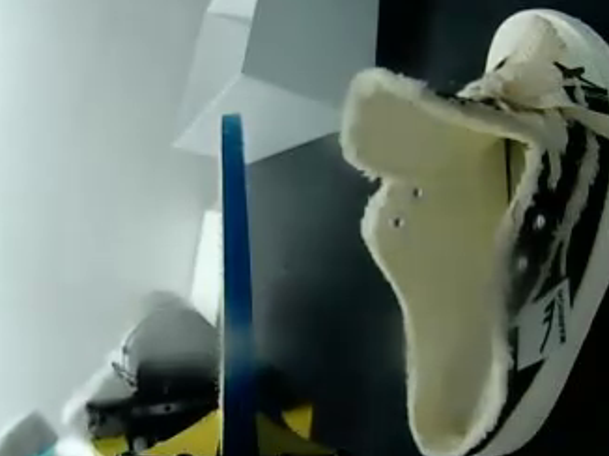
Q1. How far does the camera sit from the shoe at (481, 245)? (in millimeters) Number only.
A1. 203

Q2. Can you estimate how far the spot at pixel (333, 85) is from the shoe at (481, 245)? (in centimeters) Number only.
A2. 24.2

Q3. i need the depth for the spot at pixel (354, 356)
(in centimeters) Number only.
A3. 34.6

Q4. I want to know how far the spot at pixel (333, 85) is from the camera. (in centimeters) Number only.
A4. 38.1

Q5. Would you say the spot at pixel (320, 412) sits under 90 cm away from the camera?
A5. Yes.

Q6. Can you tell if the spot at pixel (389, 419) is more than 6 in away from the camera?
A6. Yes.

